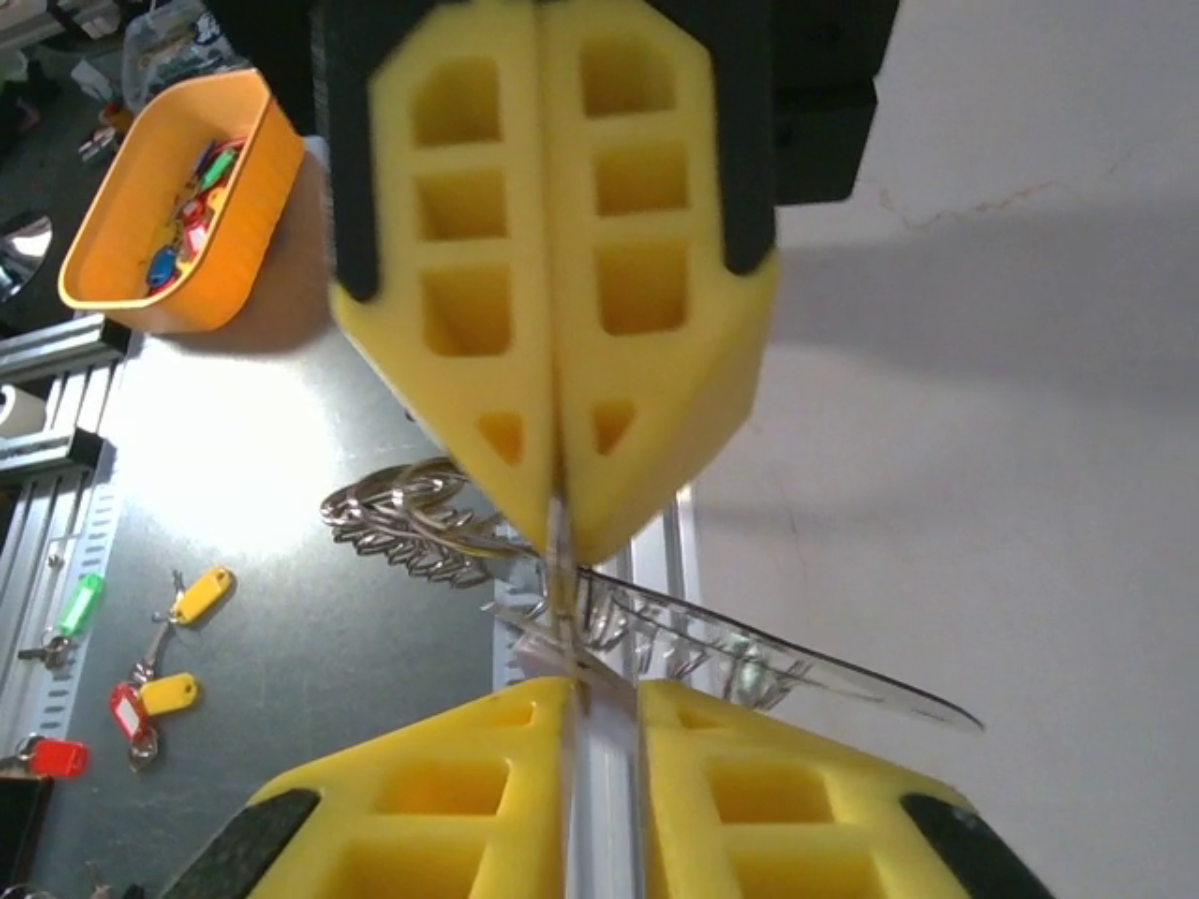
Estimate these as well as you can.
> If I drew a straight line from the yellow tag seen at <214, 585> to the orange bin seen at <218, 107>, how long would it be? Use mm. Leave out the unit.
457
> Need to know the nearer one: the yellow tag seen at <214, 585> or the orange bin.
yellow tag
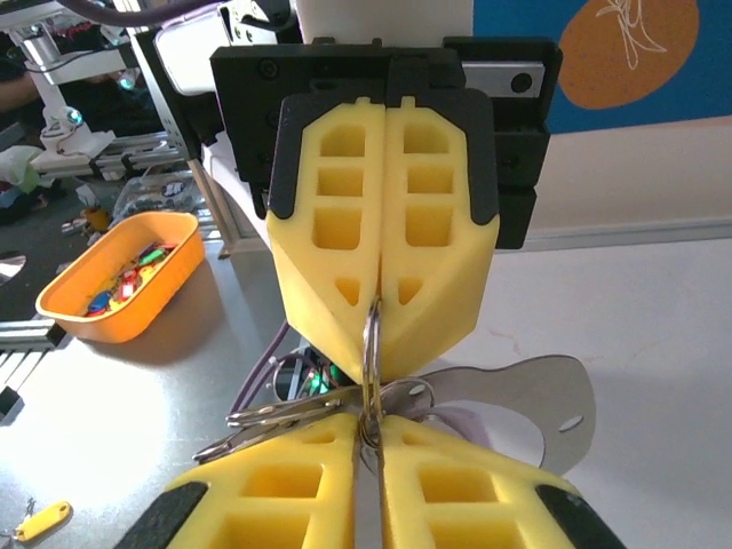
> If I drew a straight line from the yellow tag seen at <52, 515> to the orange bin seen at <64, 300>, how long would it be? Use mm. Leave out the unit.
320
> Need to know the nearer one: the orange bin or the yellow tag seen at <52, 515>.
yellow tag
